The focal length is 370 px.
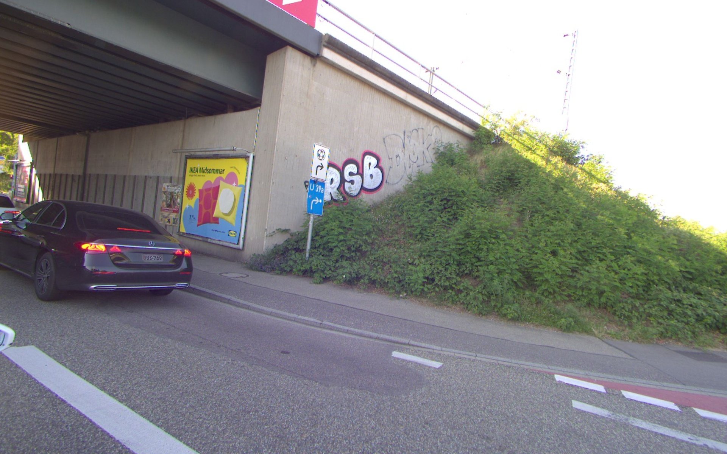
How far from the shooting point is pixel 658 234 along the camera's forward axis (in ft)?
33.1

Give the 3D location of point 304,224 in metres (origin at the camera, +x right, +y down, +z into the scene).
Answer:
(-1.77, -0.36, 10.83)

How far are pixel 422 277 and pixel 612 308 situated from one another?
4.19 metres

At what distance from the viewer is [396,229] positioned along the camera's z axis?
434 inches

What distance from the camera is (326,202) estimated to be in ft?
39.1

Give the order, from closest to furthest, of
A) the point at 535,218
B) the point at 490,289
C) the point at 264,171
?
the point at 490,289, the point at 535,218, the point at 264,171

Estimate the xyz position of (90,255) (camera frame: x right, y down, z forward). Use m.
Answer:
(-3.74, 0.24, 5.08)

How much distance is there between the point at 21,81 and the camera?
1306 cm

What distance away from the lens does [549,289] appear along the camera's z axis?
8.13 meters

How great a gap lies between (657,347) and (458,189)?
5.75 meters

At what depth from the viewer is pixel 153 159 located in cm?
1496

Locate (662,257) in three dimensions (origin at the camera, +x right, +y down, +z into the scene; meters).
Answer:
(7.47, 0.50, 9.40)

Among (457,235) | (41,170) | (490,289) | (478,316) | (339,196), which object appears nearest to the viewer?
(478,316)

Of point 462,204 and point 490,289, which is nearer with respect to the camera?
point 490,289

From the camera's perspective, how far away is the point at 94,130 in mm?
20864

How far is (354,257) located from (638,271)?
6430 mm

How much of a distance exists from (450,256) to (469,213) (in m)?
1.21

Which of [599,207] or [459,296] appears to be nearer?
[459,296]

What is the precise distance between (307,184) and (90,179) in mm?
14460

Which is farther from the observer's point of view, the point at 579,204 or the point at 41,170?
the point at 41,170

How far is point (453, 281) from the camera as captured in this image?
835 centimetres

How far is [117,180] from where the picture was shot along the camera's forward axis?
55.6 feet

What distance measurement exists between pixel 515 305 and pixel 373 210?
21.2ft
